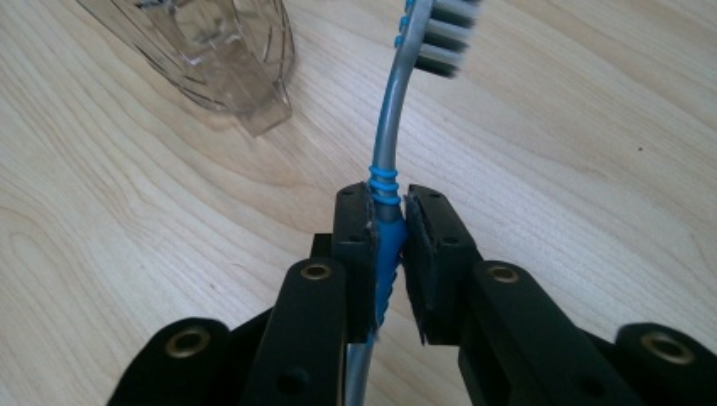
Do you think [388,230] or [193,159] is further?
[193,159]

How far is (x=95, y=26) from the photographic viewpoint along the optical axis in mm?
232

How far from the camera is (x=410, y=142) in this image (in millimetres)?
193

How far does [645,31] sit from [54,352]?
1.148 feet

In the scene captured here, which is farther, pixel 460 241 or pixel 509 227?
pixel 509 227

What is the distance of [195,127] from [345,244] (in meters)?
0.165

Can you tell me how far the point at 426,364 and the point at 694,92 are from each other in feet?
0.628

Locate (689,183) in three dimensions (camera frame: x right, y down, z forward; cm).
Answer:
(15.9, -0.9, 17.5)

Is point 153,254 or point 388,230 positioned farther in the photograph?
point 153,254

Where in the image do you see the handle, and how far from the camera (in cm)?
(386, 254), 9.6 cm

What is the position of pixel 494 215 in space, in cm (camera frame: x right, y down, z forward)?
(6.7, 0.6, 18.0)

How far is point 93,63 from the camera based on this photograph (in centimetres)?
22.5

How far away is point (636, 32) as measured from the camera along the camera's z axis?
196 millimetres

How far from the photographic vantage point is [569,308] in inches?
6.56

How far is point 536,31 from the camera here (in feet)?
0.663

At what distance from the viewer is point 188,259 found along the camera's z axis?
18.8cm

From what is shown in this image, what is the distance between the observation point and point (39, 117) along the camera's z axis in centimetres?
21.9

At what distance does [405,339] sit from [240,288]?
8.3 centimetres
